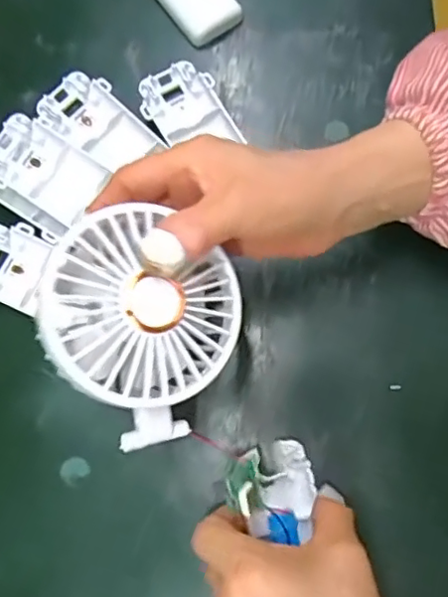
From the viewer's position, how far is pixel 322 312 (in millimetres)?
360

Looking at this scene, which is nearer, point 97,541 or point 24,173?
point 97,541

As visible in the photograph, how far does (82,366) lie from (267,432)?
0.15 m

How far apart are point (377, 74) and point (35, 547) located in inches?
14.89

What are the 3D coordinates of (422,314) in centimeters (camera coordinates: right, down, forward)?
(12.9, 1.0, 35.7)

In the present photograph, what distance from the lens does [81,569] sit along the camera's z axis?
34.1cm

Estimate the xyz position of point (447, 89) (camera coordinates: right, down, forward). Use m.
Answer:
(0.111, -0.103, 0.269)

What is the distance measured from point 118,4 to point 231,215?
0.28 meters

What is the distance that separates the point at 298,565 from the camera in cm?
25.9

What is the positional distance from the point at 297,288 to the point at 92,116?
188 mm

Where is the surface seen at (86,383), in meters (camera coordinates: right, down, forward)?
(-0.053, 0.034, 0.233)

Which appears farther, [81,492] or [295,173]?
[81,492]

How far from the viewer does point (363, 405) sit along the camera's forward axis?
0.35 meters

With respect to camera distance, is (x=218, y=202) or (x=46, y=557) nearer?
(x=218, y=202)

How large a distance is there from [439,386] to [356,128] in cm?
18.5

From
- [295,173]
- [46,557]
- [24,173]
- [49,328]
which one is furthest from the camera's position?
[24,173]

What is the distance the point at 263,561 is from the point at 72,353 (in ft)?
0.42

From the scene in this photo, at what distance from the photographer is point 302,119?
0.39 meters

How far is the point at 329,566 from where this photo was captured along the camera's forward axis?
0.26m

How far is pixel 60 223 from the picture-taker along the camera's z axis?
36.5 centimetres

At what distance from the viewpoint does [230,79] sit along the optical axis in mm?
406

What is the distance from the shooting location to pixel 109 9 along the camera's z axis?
1.418ft

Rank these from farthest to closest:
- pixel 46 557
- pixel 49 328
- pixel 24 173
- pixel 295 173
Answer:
pixel 24 173 > pixel 46 557 > pixel 295 173 > pixel 49 328
